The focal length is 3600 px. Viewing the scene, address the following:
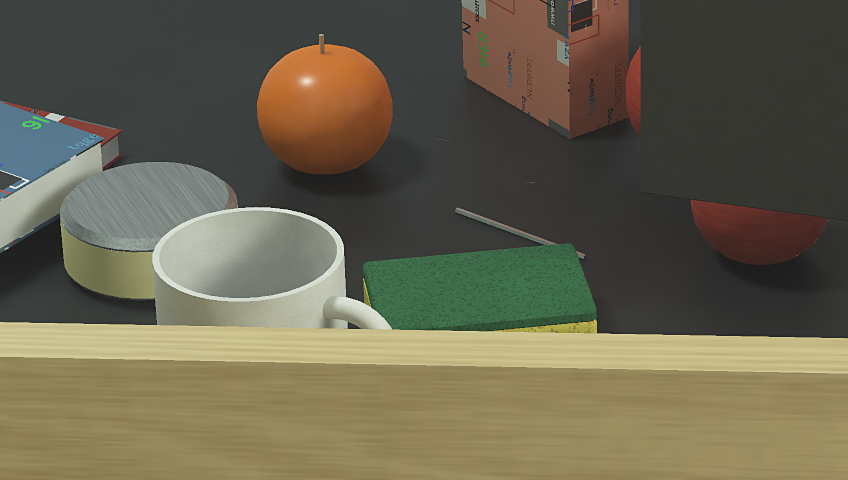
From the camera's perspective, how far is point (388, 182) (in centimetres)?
180.0

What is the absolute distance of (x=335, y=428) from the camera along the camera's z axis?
1.065 meters

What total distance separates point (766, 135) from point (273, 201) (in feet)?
1.010

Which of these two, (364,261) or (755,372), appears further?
(364,261)

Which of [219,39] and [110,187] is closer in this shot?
[110,187]

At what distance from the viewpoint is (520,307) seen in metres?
1.632

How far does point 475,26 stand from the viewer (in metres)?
1.874

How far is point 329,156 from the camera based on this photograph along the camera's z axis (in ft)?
5.838

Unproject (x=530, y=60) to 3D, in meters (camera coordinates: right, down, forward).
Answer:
(0.054, -0.092, 1.841)

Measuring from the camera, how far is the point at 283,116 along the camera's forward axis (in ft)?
5.827

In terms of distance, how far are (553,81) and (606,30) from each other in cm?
3.8

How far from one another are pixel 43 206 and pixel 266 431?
68.8 centimetres

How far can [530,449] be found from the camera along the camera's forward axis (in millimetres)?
1063

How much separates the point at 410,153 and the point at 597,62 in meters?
0.105

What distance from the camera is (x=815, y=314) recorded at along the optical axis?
1.674m

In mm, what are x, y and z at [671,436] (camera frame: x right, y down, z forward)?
(73, 58, 1056)

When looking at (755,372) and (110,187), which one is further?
(110,187)
